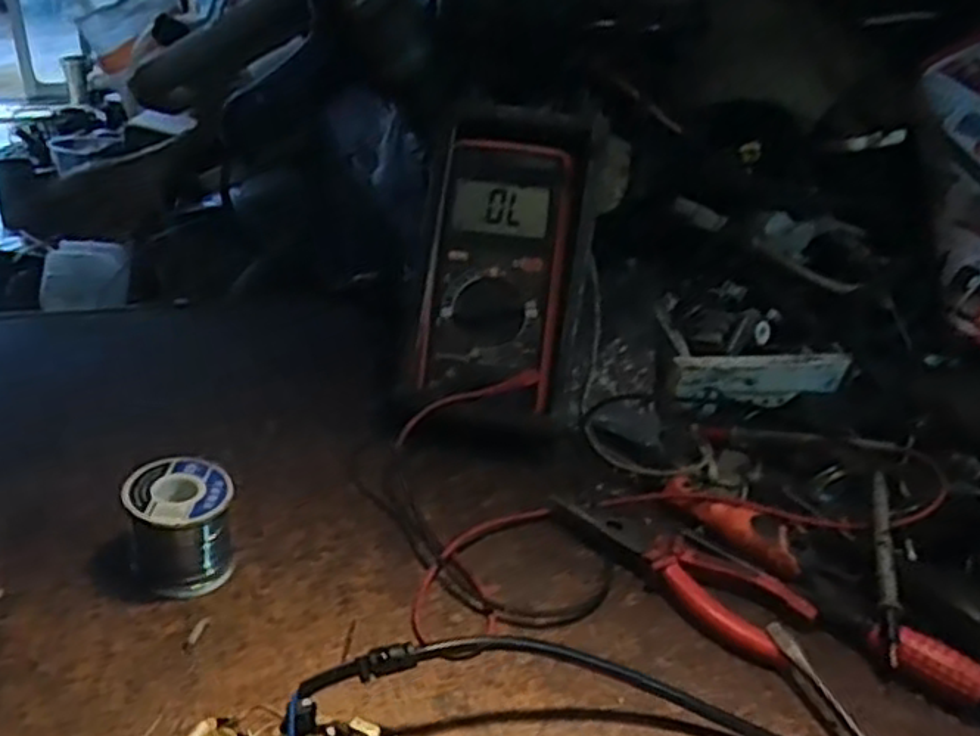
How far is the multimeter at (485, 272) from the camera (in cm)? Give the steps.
Opposite edges: (528, 108), (478, 427)
Actual size parallel to the image plane: about 20.8 cm
Apparent size = sqrt((528 - 478)^2 + (427 - 108)^2) = 323 px
Focal length: about 890 px
Distance = focal length * actual size / apparent size = 890 * 20.8 / 323 = 57.3 cm
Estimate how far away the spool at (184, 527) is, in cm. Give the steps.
Opposite edges: (177, 455), (177, 599)
Actual size parallel to the image plane: about 7.2 cm
Apparent size = 599 - 455 = 144 px
Distance = focal length * actual size / apparent size = 890 * 7.2 / 144 = 44.5 cm
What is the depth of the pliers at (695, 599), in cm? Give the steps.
Opposite edges: (554, 508), (766, 630)
Actual size parallel to the image plane: about 13.4 cm
Apparent size = sqrt((766 - 554)^2 + (630 - 508)^2) = 245 px
Distance = focal length * actual size / apparent size = 890 * 13.4 / 245 = 48.7 cm
